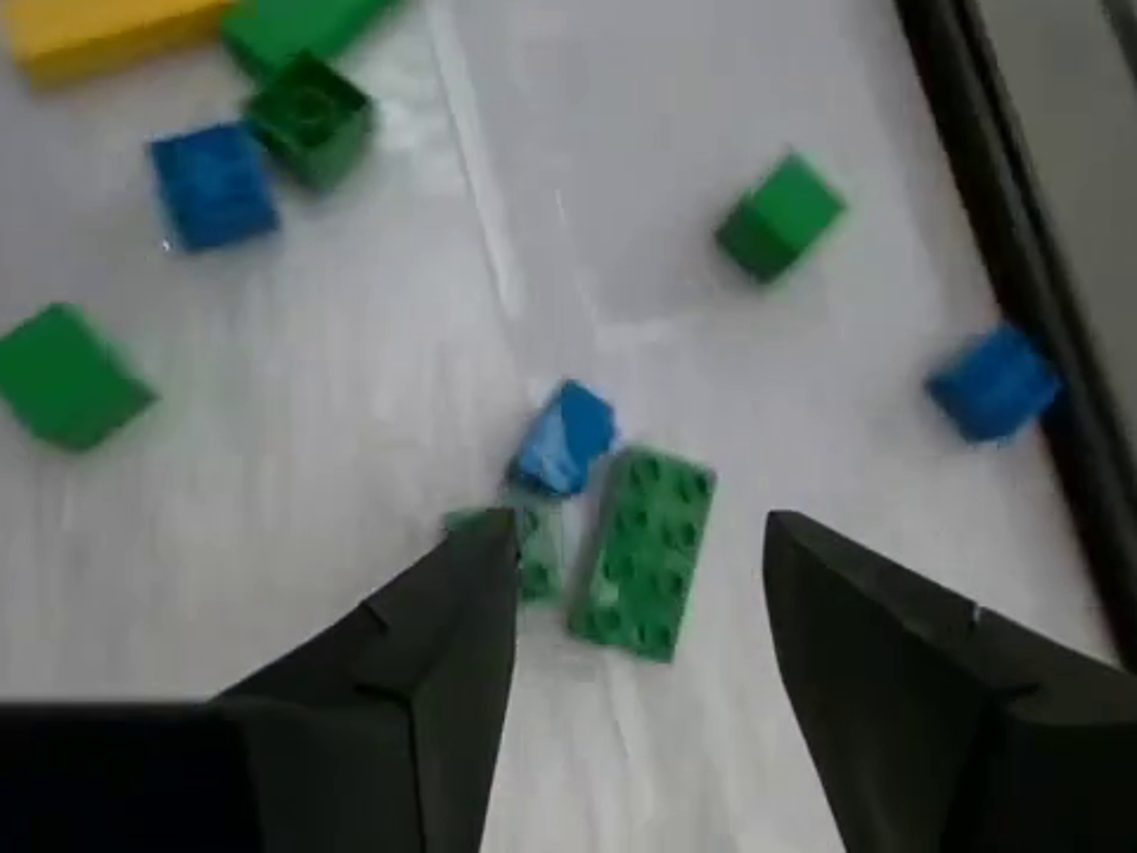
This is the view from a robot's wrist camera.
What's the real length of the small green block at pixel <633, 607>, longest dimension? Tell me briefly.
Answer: Maybe 2.4 inches.
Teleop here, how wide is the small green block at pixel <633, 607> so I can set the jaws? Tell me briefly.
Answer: Approximately 1.3 inches.
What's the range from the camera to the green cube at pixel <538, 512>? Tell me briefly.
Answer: 9.9 inches from the camera.
